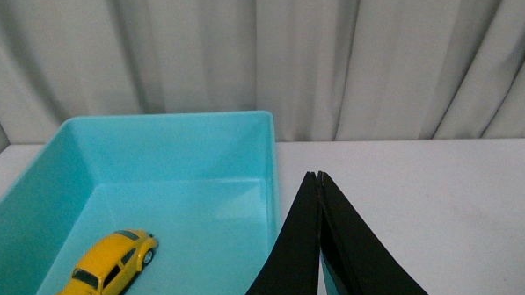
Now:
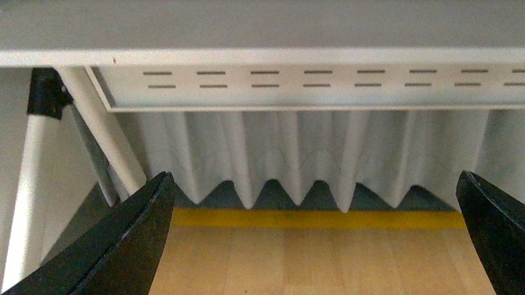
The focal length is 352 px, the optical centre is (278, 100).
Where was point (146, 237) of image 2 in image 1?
on the gripper
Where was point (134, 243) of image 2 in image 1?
on the gripper
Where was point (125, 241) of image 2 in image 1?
on the gripper
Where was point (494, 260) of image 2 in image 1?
on the gripper
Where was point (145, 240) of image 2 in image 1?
on the gripper
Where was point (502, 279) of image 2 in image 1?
on the gripper
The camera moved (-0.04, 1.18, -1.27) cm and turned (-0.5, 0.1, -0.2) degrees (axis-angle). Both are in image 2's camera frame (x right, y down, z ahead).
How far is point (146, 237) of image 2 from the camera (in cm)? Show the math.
In image 1: it moves with the camera, so can't triangulate
Depth ≈ 8.3 cm
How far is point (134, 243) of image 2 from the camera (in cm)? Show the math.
In image 1: it moves with the camera, so can't triangulate
Depth ≈ 7.7 cm
